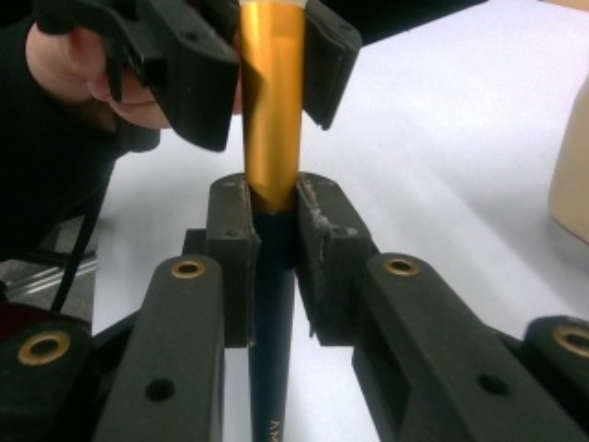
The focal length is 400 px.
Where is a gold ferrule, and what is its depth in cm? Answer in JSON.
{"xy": [271, 19], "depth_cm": 8.1}
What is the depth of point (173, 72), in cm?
8.4
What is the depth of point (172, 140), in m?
0.42
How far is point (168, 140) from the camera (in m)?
0.42
